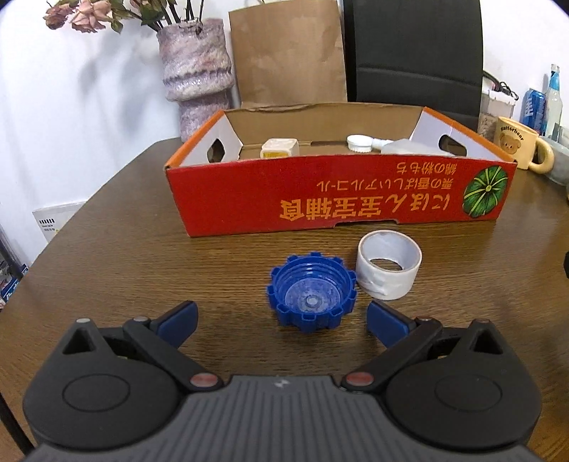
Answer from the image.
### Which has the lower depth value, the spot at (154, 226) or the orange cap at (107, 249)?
I don't see an orange cap.

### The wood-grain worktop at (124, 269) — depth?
21.4cm

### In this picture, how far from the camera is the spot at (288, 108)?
37.7cm

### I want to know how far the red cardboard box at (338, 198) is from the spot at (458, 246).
12.2cm

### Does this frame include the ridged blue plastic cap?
yes

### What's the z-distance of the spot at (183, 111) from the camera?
44.3cm

